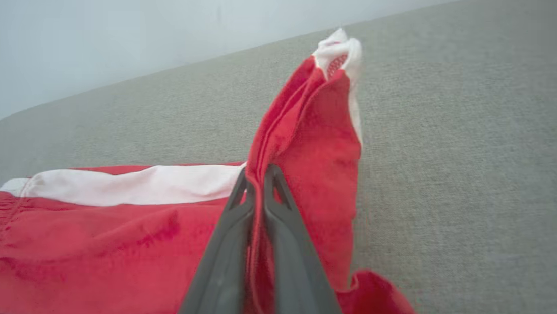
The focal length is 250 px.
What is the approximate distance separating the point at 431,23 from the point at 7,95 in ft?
3.18

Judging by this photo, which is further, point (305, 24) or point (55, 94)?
point (55, 94)

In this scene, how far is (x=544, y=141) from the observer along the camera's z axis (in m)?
0.16

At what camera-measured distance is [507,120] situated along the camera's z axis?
171mm

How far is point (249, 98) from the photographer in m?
0.26

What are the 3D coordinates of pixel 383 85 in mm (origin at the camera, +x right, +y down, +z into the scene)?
(93, -63, 221)

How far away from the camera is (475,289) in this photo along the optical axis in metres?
0.12

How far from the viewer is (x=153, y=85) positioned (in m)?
0.35

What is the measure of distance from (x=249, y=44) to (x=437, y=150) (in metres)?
0.42

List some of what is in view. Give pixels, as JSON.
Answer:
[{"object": "red shorts", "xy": [98, 248]}]

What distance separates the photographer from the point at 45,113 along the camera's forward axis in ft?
1.34

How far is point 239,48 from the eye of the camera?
496mm

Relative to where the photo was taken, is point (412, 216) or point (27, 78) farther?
point (27, 78)

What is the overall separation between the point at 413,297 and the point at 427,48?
22.2 centimetres

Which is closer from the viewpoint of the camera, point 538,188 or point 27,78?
point 538,188

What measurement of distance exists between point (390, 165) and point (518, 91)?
117 millimetres

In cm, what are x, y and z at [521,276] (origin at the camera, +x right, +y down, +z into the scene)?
(12.5, 6.1, 12.0)

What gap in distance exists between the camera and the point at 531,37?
0.22 m
